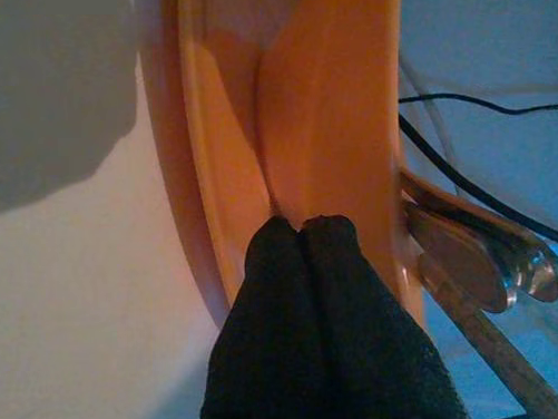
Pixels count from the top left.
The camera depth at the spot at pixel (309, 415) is 5.6 centimeters.
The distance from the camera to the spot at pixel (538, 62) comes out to 38.8 centimeters.
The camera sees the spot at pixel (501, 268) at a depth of 11.1 centimeters.
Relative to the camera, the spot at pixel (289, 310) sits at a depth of 6.6 centimeters.
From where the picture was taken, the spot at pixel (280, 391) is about 5.6 centimeters away.
